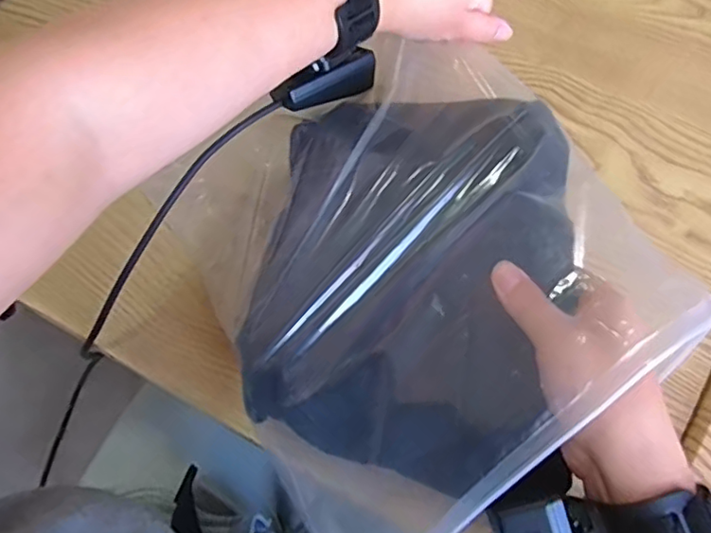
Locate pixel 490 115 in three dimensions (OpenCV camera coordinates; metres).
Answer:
(0.080, -0.090, 0.332)

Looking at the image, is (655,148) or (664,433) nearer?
(664,433)

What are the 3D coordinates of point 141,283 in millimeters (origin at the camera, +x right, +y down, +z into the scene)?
(-148, 9, 424)

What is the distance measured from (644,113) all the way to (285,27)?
0.304 metres

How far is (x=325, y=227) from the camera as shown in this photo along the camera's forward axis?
1.099 feet

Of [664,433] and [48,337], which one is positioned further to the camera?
[48,337]

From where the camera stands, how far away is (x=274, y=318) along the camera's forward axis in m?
0.329

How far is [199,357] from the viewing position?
0.410 m

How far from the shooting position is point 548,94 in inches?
17.68

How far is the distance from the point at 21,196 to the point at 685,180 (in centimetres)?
42.2

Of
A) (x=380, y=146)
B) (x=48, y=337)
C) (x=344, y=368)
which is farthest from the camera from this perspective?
(x=48, y=337)

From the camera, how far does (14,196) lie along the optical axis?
0.685 feet

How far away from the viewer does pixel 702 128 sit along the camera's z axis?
1.413ft

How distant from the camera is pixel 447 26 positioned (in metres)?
0.378

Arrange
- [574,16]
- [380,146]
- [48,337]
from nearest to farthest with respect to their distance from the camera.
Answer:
[380,146] → [574,16] → [48,337]

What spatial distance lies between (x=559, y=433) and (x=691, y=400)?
0.180 m

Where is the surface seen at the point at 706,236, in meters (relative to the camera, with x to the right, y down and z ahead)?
(0.253, -0.022, 0.401)

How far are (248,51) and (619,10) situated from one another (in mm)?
367

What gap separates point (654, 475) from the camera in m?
0.245

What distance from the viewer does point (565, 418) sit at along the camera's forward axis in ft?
0.802

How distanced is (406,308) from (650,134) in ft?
0.881

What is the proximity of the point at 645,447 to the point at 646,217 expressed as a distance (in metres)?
0.213
